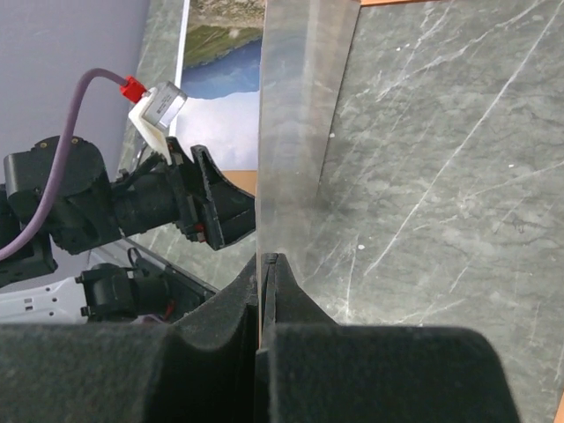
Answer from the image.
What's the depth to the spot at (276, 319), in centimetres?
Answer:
about 8.1 centimetres
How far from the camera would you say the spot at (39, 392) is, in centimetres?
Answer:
about 3.0 centimetres
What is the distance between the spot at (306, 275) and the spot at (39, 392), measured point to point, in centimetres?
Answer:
about 46.1 centimetres
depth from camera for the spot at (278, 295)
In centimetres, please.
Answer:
about 9.5 centimetres
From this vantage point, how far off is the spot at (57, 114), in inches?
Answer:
about 28.9 inches
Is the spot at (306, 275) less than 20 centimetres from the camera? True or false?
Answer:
false
